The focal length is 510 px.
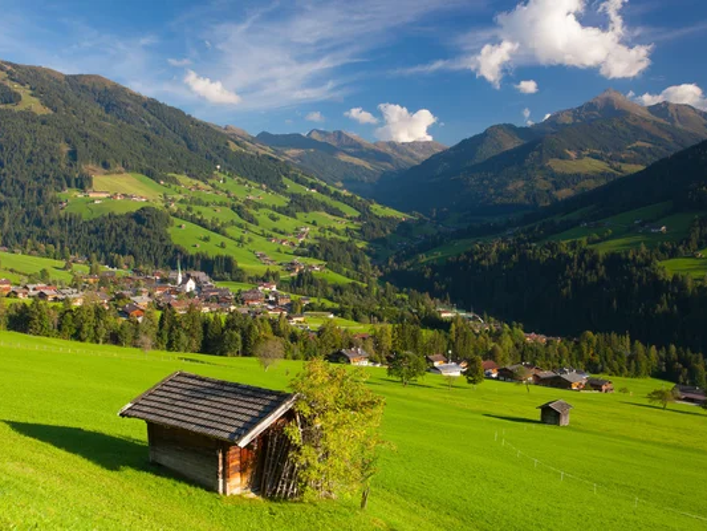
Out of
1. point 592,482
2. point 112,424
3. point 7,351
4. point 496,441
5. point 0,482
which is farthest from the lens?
point 7,351

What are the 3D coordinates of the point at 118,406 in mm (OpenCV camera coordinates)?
(-18732, 11295, 40441)

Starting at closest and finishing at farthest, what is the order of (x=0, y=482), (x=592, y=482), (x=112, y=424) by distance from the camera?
(x=0, y=482)
(x=112, y=424)
(x=592, y=482)

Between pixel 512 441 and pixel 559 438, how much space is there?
8.70 m

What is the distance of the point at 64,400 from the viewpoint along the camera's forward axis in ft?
129

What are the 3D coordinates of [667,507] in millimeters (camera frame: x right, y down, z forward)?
(22481, 17371, 37527)

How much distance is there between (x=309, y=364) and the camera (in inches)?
961

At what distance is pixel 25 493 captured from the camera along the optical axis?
1566 centimetres

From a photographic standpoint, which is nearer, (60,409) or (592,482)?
(60,409)

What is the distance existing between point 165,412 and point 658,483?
134 feet

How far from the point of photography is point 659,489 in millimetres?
41902

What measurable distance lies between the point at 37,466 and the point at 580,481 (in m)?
38.9

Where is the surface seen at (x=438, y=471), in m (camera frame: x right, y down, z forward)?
(6.10, 14.93, 37.35)

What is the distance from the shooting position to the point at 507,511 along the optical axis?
3120cm

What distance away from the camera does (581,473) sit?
44.7 m

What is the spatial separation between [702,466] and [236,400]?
2028 inches

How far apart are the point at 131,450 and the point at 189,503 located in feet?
26.3

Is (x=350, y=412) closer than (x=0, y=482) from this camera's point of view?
No

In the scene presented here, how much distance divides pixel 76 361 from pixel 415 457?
48674 millimetres

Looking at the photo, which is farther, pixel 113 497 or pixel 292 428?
pixel 292 428

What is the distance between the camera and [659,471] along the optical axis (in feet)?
158

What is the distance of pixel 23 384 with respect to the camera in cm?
4300

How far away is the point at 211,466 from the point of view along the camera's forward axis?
2272 cm
